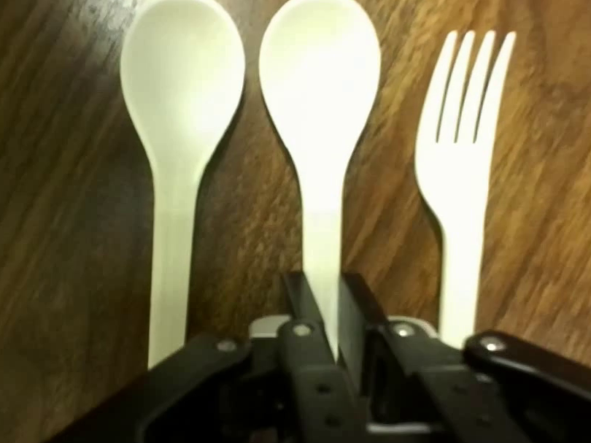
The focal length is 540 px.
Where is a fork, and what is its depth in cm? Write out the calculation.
Location: (460, 105)
Edges: (416, 180), (487, 190)
Span in pixels = √((487 − 416)² + (190 − 180)²) = 72 px
Physical span ≈ 2.3 cm
Depth = focal length × physical span / span in pixels = 540 × 2.3 / 72 = 17.2 cm
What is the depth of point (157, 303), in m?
0.168
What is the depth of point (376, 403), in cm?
13.3
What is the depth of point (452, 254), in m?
0.170
